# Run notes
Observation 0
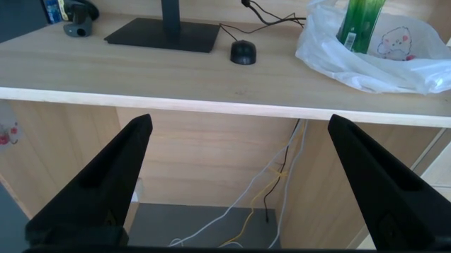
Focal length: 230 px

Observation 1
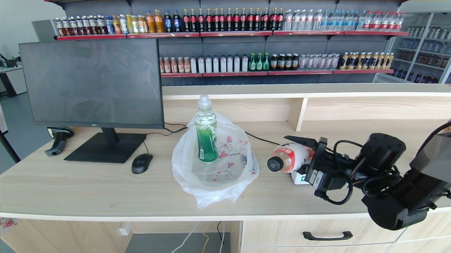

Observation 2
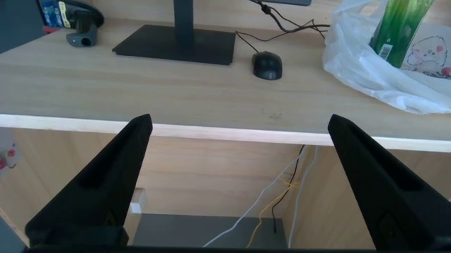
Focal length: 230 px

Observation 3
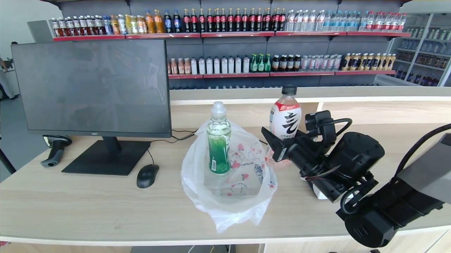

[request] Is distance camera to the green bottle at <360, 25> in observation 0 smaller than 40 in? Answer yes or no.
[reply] Yes
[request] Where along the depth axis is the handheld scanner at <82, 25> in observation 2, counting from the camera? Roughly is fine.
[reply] The distance from the camera to the handheld scanner at <82, 25> in observation 2 is 17 in.
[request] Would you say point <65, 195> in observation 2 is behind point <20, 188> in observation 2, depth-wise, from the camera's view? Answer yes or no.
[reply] No
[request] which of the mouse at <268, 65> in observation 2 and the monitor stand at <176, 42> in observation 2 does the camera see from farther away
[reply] Comparing how far the mouse at <268, 65> in observation 2 and the monitor stand at <176, 42> in observation 2 are from the camera, the farther is the monitor stand.
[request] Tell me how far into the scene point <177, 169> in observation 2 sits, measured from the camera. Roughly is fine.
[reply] Point <177, 169> in observation 2 is at a depth of 37 in.
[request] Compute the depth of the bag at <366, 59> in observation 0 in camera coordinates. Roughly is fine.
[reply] The depth of the bag at <366, 59> in observation 0 is 14 in.
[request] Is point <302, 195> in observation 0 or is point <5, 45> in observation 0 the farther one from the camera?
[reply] Between point <5, 45> in observation 0 and point <302, 195> in observation 0, the one that lies farther from the camera is point <302, 195> in observation 0.
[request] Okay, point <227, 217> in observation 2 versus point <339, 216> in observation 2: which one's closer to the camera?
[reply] Looking at point <227, 217> in observation 2 and point <339, 216> in observation 2, the camera sits closer to point <339, 216> in observation 2.
